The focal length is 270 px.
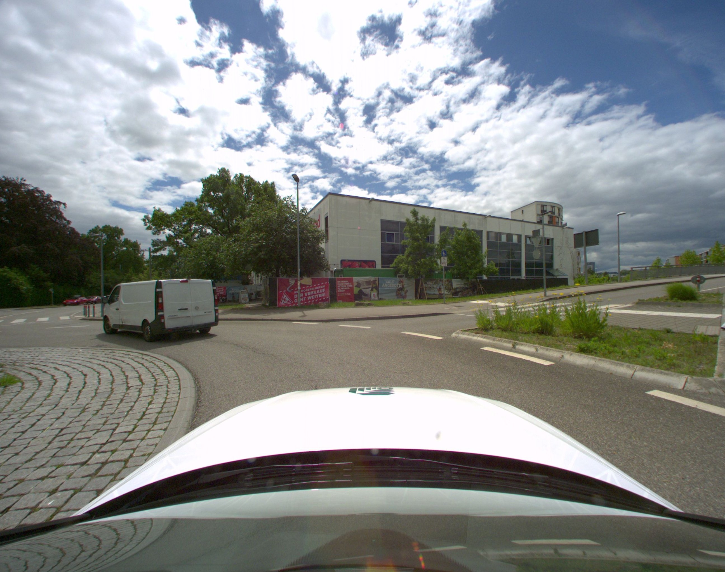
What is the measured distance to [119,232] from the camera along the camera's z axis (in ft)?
238

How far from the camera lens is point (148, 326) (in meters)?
8.35

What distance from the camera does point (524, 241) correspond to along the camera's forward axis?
128 ft

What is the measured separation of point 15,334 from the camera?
1106 centimetres

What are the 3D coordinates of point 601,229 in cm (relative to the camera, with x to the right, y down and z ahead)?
(1832, -427, 2127)

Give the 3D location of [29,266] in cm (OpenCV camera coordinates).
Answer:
(-5357, -286, 4298)

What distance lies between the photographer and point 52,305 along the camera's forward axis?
4201cm

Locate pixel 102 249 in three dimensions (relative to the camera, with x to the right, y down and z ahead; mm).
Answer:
(-67476, -8862, 69152)

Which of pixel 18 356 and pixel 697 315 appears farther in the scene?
pixel 697 315

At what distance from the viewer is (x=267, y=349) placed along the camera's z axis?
22.8 feet

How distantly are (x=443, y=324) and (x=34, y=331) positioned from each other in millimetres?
17270

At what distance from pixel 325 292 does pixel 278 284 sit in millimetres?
3164

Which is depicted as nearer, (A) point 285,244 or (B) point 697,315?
(B) point 697,315

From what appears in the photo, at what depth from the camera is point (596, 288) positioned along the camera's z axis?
1870cm

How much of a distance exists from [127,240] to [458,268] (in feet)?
307

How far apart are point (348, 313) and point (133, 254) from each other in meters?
88.5

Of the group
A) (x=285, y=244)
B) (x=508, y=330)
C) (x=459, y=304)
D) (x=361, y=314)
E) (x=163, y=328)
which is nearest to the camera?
(x=508, y=330)

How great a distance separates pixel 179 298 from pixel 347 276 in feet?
45.7

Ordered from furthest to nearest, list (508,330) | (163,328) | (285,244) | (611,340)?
(285,244) > (163,328) > (508,330) > (611,340)

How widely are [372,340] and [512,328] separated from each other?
362 cm

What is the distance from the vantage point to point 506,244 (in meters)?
37.5

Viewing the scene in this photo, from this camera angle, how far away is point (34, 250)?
4444 cm

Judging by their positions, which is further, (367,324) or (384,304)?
(384,304)
